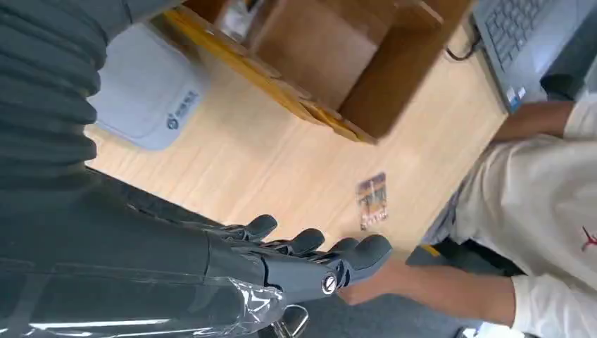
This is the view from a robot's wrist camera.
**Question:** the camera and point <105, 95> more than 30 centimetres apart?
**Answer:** no

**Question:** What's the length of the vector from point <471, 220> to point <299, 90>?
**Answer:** about 87.6 centimetres

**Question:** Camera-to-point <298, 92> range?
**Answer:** about 21.1 centimetres

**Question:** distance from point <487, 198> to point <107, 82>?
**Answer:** about 90.4 centimetres

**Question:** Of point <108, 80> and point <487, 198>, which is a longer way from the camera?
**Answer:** point <487, 198>

